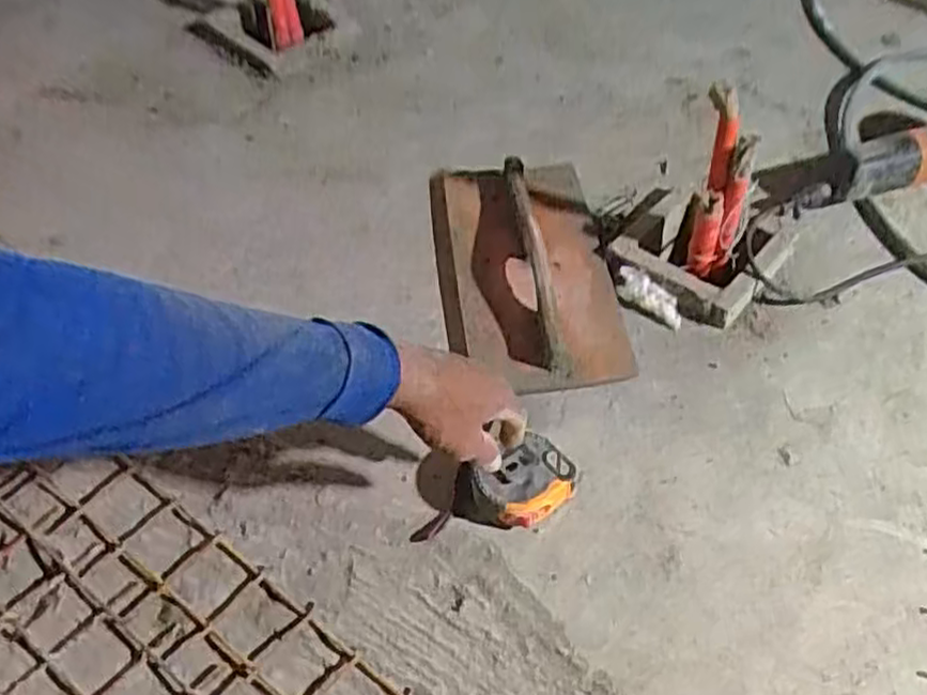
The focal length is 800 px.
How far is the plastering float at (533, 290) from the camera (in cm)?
84.8
